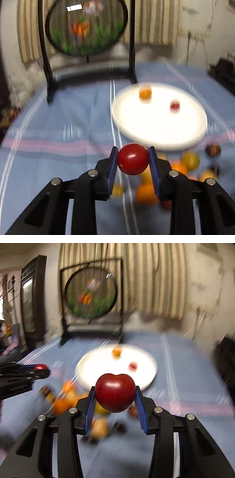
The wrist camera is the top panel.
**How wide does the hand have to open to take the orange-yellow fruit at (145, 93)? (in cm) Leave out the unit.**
4.0

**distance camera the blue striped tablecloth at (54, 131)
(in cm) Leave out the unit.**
28.1

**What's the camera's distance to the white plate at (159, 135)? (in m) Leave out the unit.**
0.277

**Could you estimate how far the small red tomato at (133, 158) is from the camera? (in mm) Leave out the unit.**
99

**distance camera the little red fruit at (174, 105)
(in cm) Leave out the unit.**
33.9

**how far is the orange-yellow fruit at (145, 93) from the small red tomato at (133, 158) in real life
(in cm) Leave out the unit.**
30.3

